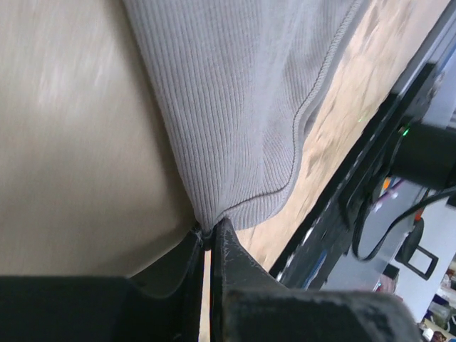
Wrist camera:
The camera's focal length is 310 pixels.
the ribbed grey fabric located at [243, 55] lateral position vs fingertips (mm; positive means right) = 12
forward distance from the fingertips along the gripper's pointing direction to the ribbed grey fabric (mm) = 28
